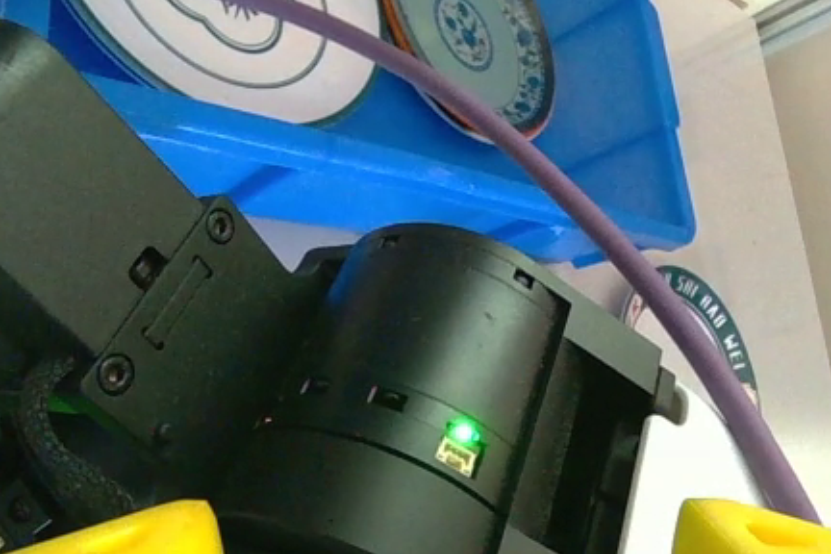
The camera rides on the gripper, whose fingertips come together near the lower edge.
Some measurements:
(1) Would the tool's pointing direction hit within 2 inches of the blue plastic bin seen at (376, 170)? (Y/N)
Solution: Y
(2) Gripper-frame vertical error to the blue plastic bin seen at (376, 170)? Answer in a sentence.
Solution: The up/down move of the end effector in its own frame that lines it up with the blue plastic bin seen at (376, 170) is 2.3 centimetres down.
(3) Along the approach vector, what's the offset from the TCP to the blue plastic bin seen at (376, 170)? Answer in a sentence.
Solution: Moving straight along its axis, the tool tip reaches the level of the blue plastic bin seen at (376, 170) after 20.4 centimetres.
